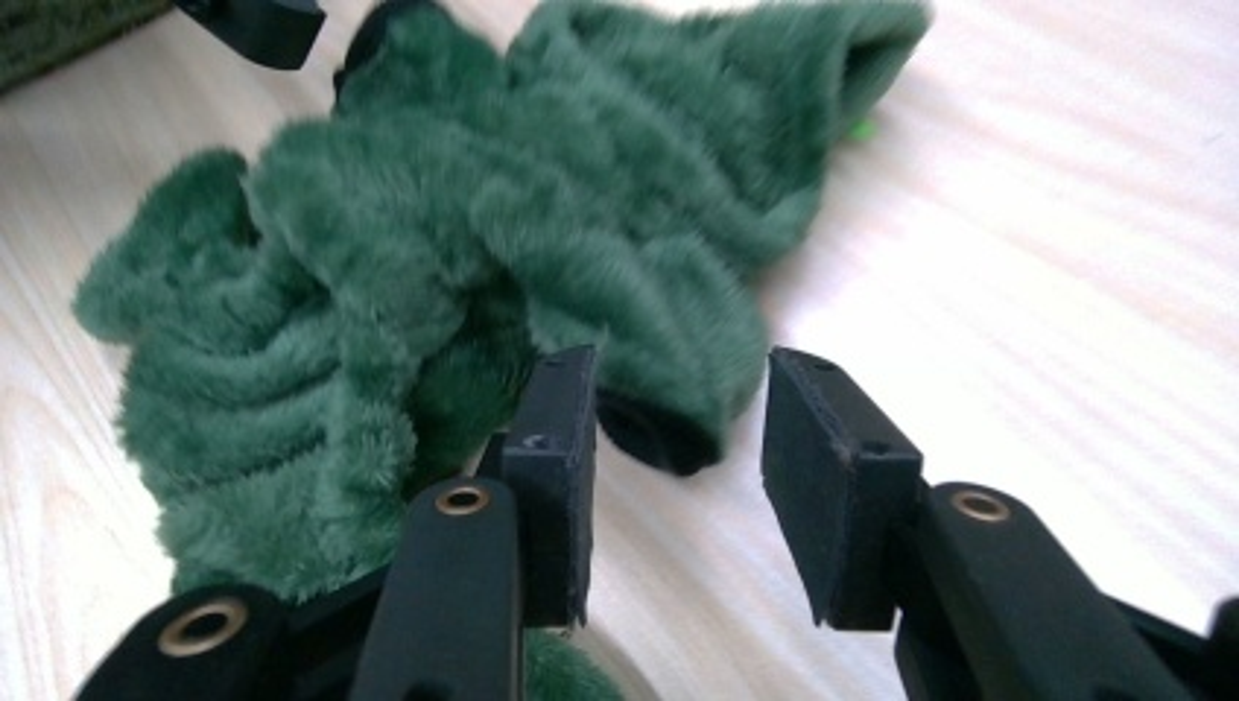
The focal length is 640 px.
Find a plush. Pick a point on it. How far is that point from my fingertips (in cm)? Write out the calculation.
Where the fingertips would meet: pixel (668, 387), depth ≈ 11.2 cm
Plush: pixel (536, 200), depth ≈ 14.4 cm
Forward = object depth - fingertip depth = 14.4 - 11.2 = 3.2 cm
Right of the fingertips ≈ -2.7 cm
Down from the fingertips ≈ -4.1 cm
Distance = √(forward² + right² + down²) = √(3.2² + (-2.7)² + (-4.1)²) = 5.9 cm
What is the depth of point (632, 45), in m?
0.187
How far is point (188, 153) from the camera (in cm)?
24.1
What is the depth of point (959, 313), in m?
0.177
